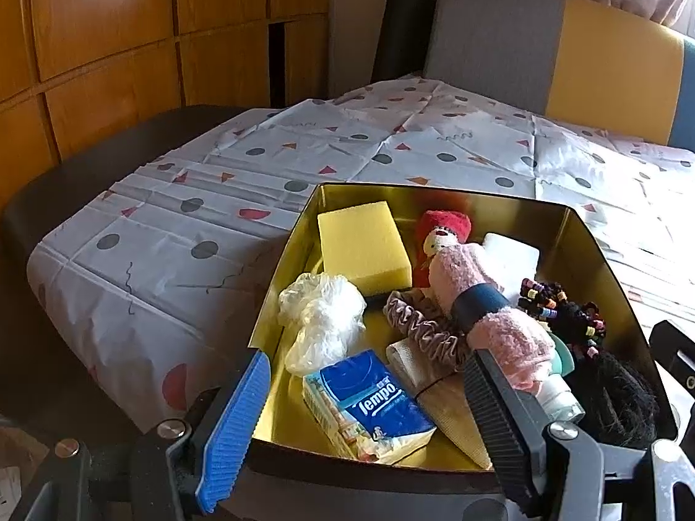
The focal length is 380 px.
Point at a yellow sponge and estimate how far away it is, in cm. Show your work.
Position in the image: (366, 244)
Endpoints: (321, 261), (401, 240)
Apparent size = sqrt((401 - 321)^2 + (261 - 240)^2) = 83 px
Actual size ≈ 7.0 cm
Distance from the camera = focal length * actual size / apparent size = 380 * 7.0 / 83 = 32.0 cm
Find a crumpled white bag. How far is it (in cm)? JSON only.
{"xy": [322, 318], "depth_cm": 25.0}
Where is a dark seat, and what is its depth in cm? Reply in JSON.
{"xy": [84, 185], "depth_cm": 48.9}
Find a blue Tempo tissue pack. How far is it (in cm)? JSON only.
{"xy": [369, 405], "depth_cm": 21.2}
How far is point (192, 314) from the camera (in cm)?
29.7
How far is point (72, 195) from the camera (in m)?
0.465
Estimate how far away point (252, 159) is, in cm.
53.6
